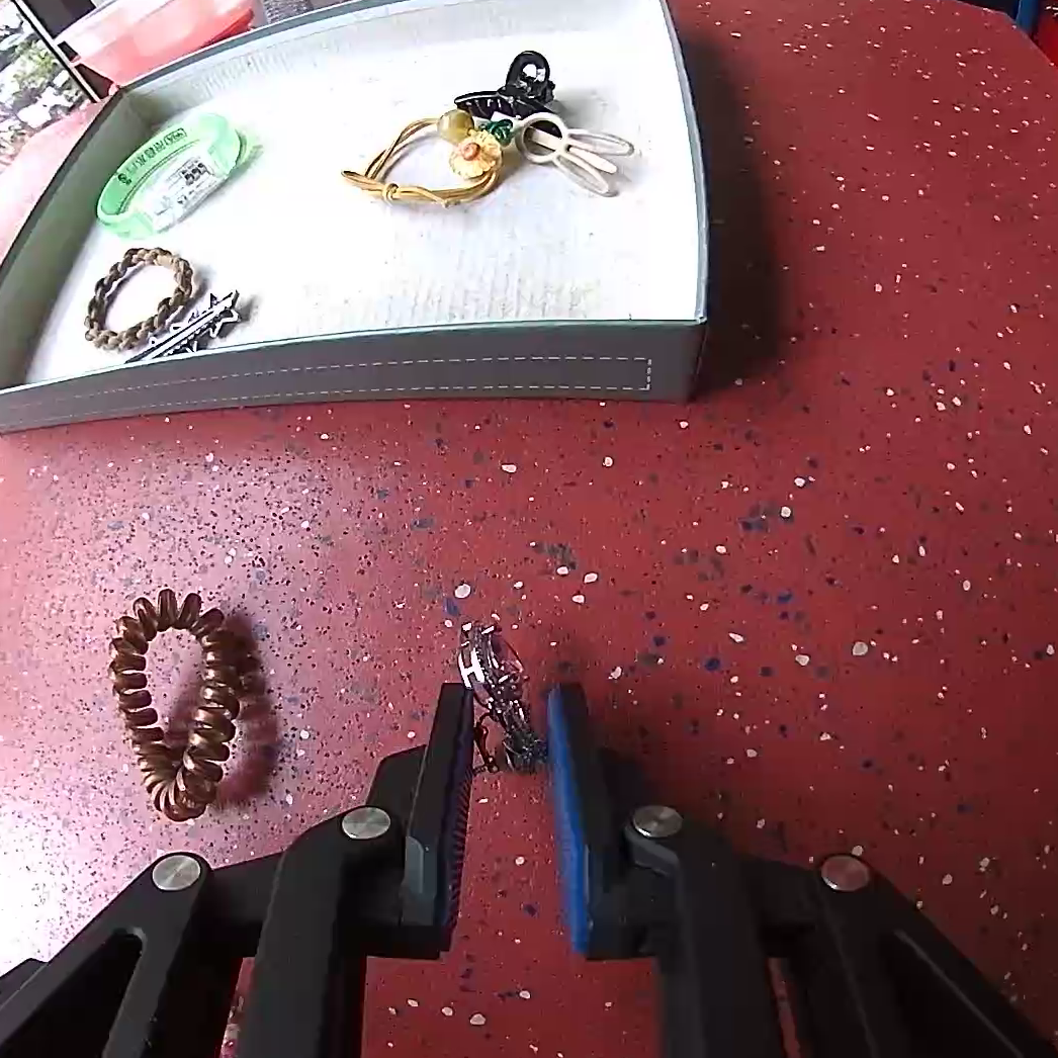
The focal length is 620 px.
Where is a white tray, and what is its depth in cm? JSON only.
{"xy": [519, 284], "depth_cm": 17.2}
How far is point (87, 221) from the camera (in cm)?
23.6
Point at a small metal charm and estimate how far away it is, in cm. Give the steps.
Location: (497, 677)
Edges: (477, 628), (518, 771)
Span in the image = √((518 - 477)² + (771 - 628)²) = 149 px
Real span ≈ 3.3 cm
Distance = focal length · real span / span in the image = 620 · 3.3 / 149 = 13.7 cm
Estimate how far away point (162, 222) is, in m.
0.210
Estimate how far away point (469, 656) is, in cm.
13.1
